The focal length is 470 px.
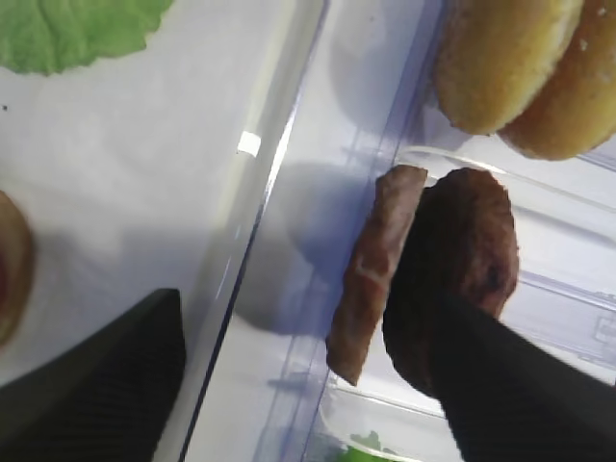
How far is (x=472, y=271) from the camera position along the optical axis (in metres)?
0.157

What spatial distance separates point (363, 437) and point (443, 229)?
12.8cm

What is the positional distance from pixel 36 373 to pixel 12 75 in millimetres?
191

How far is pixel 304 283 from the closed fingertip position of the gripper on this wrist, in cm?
11.9

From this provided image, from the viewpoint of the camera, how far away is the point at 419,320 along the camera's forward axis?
0.185 metres

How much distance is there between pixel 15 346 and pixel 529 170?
0.271 m

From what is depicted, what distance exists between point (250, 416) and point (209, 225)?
9.9 cm

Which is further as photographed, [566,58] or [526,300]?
[526,300]

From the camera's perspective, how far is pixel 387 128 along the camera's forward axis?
0.243 m

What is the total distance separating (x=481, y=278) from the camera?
15.5 centimetres

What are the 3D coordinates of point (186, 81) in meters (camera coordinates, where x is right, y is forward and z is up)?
(-0.060, 0.228, 0.065)

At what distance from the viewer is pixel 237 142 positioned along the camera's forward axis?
0.232 meters

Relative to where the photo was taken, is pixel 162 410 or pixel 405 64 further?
pixel 405 64

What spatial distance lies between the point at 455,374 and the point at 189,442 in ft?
0.589

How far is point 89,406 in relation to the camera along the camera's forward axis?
0.239ft

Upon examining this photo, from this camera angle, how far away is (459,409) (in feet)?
0.336

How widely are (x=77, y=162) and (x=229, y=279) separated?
0.297 feet

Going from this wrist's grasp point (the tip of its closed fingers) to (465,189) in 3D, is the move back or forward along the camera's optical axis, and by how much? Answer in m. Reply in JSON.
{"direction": "forward", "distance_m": 0.057}

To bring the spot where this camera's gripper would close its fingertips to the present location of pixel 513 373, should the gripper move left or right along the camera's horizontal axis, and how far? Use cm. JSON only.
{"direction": "right", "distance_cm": 3.4}

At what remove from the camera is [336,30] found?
0.239 metres

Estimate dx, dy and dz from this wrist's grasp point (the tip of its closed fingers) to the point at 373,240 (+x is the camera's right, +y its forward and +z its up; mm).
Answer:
(21, 31, 17)

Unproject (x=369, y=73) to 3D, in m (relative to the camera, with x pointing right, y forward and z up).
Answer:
(0.030, 0.241, 0.073)

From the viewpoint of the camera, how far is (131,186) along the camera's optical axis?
0.226 metres

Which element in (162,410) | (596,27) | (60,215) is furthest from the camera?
(60,215)

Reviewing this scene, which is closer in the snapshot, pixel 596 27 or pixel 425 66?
pixel 596 27

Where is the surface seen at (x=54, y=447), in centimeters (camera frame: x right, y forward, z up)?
(-3.4, 6.3, -3.1)

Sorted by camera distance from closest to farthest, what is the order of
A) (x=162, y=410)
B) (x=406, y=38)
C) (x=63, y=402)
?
(x=63, y=402) < (x=162, y=410) < (x=406, y=38)
